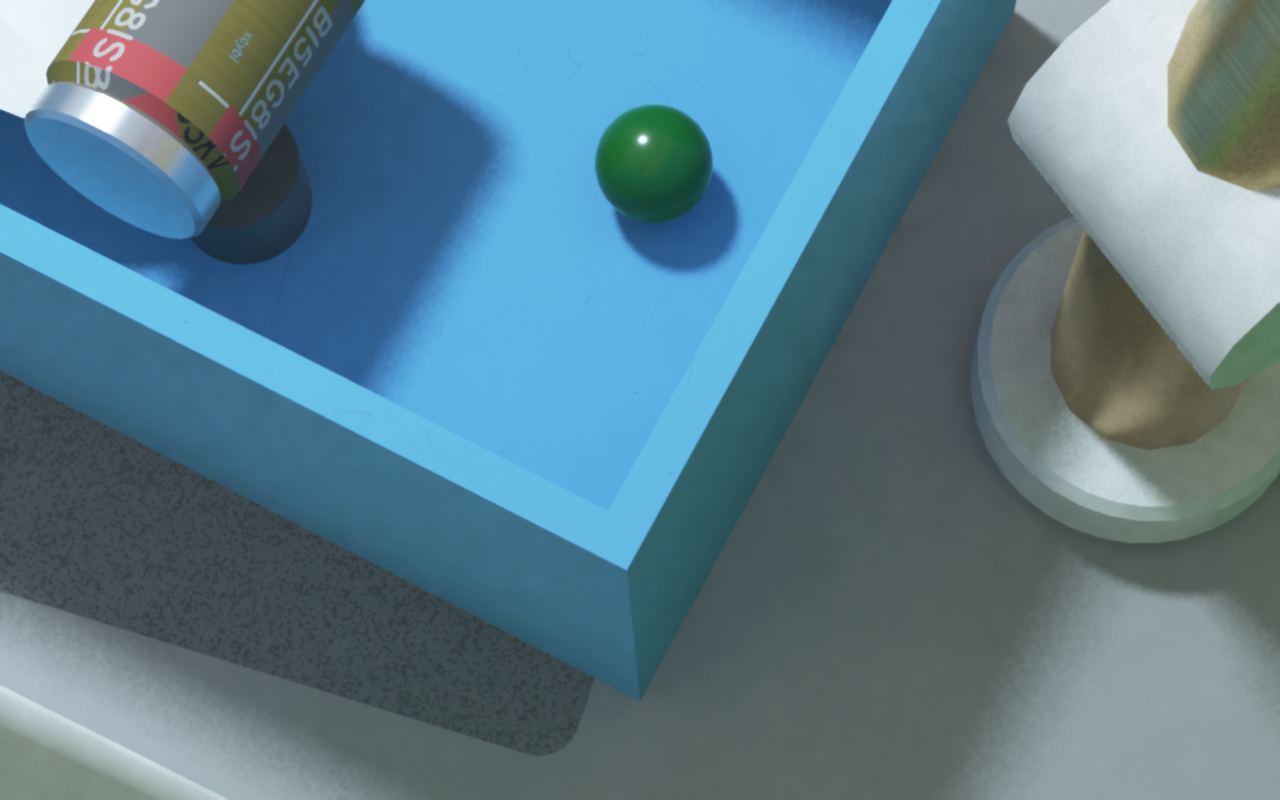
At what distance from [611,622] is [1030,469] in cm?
17.1

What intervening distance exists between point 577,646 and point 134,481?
17.9 centimetres

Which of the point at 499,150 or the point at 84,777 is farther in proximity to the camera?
the point at 499,150

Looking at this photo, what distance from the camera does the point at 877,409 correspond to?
101.6 cm

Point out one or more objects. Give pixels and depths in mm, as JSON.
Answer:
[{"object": "ball", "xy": [653, 163], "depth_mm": 1002}]

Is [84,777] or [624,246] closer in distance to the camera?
[84,777]

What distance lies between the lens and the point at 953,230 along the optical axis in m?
1.04

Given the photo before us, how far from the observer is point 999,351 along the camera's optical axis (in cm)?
98.5

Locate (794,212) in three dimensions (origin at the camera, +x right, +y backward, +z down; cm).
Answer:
(4.7, -85.8, -5.7)

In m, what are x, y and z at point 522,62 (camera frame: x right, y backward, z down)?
(-0.044, -1.061, -0.127)

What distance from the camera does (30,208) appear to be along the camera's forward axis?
104.6 cm

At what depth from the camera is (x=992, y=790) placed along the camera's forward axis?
0.97m

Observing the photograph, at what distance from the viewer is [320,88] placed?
3.476 ft

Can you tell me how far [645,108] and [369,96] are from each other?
113mm

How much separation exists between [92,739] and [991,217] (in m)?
0.51

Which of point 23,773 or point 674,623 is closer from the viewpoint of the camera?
point 23,773

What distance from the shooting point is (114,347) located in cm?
89.9

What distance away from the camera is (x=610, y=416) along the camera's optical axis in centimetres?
101.5
